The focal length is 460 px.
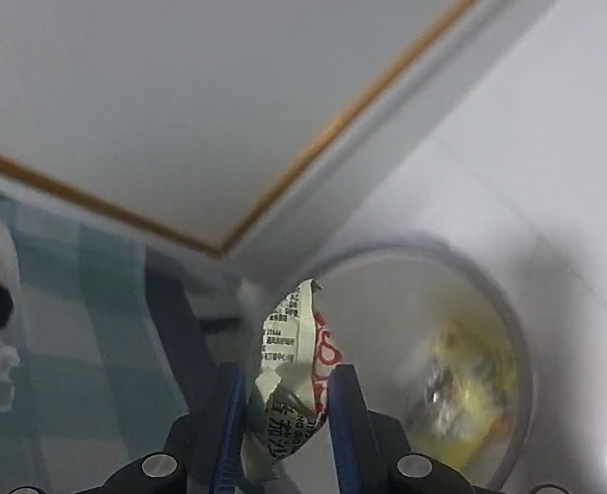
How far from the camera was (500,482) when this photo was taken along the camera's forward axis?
0.199 m

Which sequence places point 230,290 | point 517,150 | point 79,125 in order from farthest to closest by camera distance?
point 230,290, point 517,150, point 79,125

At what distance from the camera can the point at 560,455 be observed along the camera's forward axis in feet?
1.190

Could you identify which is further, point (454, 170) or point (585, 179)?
point (454, 170)

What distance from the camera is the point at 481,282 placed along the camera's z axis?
0.819 ft

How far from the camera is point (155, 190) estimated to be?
1.385 feet

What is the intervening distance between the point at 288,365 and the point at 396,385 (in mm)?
356

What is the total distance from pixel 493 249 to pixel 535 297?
7.2 cm

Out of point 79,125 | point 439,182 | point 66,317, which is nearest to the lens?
point 79,125

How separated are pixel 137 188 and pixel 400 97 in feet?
0.962

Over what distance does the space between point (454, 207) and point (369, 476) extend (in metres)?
0.473

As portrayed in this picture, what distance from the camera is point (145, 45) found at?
1.028 ft

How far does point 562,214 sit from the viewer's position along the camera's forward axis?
430 mm

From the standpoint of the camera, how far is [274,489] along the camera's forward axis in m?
0.292

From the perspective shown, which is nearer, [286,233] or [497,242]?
[497,242]

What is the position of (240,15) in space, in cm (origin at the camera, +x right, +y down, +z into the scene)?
(-4.9, -18.9, 33.4)

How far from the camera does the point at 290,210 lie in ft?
1.719

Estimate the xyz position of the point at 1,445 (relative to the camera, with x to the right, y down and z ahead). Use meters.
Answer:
(-0.203, 0.133, 0.235)

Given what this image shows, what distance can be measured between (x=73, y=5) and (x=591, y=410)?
0.562 metres

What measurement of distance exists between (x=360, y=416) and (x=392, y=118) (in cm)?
45.2

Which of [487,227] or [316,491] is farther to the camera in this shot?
[487,227]

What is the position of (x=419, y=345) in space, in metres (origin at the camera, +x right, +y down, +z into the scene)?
(0.117, 0.099, 0.441)

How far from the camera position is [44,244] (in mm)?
404
